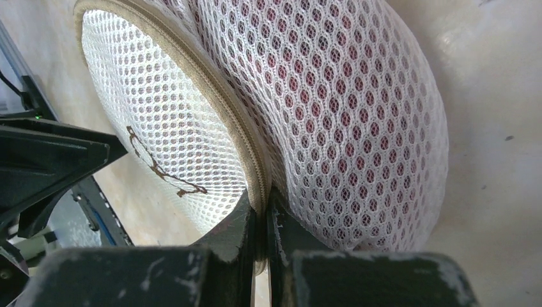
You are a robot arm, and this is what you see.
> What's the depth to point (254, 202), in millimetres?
Roughly 113 millimetres
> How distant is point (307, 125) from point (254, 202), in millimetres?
Roughly 41 millimetres
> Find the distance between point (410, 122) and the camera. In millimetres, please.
Roughly 90 millimetres
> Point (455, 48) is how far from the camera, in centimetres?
Roughly 8.8 centimetres
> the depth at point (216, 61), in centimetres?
Roughly 10.3 centimetres
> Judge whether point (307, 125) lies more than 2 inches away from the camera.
Yes
